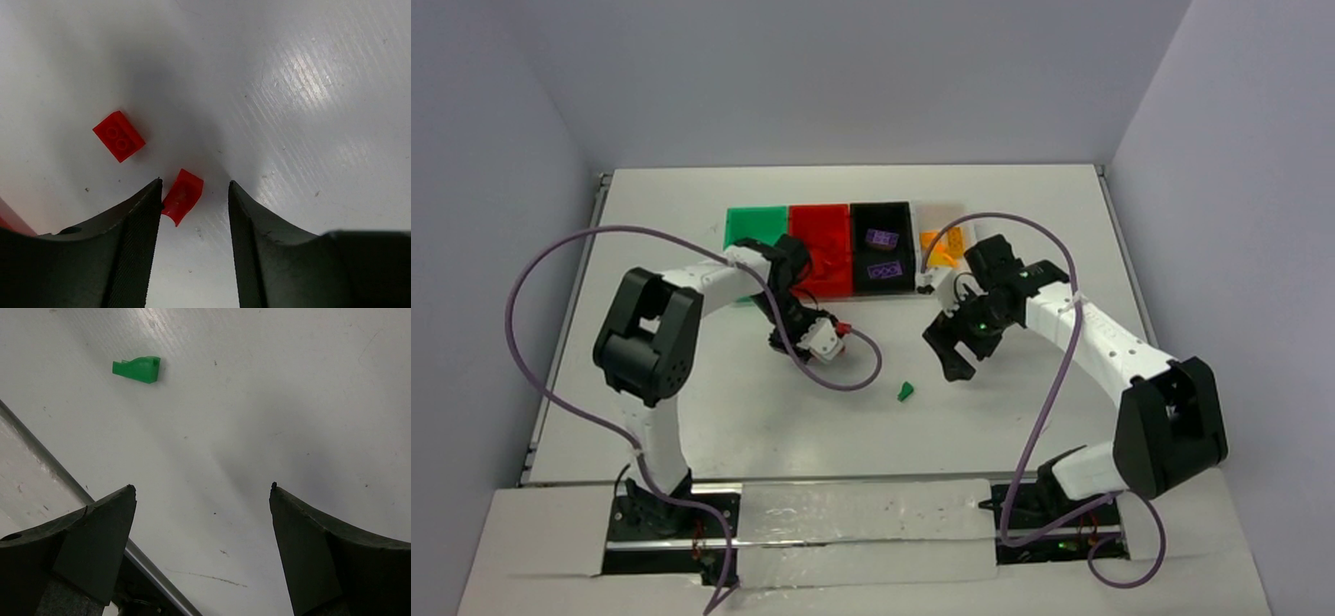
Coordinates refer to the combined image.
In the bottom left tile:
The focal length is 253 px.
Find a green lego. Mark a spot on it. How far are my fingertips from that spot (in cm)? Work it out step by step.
Where the fingertips would meet: pixel (201, 492), depth ~ 14.9 cm
Green lego: pixel (136, 369), depth ~ 19.4 cm
Forward = object depth - fingertip depth = 19.4 - 14.9 = 4.5 cm
Right of the fingertips ~ -5.2 cm
Down from the fingertips ~ -8.9 cm
Straight-line distance = sqrt(forward**2 + right**2 + down**2) = sqrt(4.5**2 + (-5.2)**2 + (-8.9)**2) = 11.2 cm
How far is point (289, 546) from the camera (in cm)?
11.2
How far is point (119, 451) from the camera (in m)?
0.24
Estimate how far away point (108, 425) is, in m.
0.23
